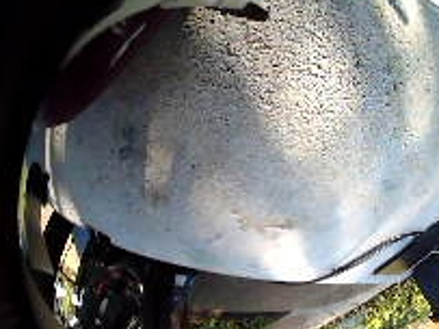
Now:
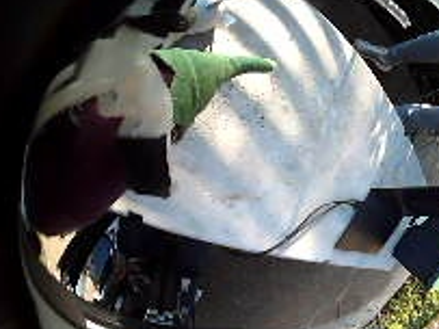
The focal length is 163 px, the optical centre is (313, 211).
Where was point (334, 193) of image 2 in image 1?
[408, 224]
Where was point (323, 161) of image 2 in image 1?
[423, 184]
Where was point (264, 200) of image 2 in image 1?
[331, 229]
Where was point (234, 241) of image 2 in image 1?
[263, 275]
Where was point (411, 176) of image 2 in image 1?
out of view
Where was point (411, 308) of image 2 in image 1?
[395, 309]
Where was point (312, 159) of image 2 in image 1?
[418, 178]
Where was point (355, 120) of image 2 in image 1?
out of view
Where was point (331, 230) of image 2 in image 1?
[380, 258]
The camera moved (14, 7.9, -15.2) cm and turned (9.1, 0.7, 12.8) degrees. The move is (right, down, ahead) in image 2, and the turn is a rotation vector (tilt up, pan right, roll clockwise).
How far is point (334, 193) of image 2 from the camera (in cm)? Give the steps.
Match in image 1: (408, 224)
Lens distortion: too large to triangulate
Depth: about 45.5 cm
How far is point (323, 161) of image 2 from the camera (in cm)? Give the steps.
Match in image 1: (423, 184)
Lens distortion: too large to triangulate
Depth: about 39.1 cm
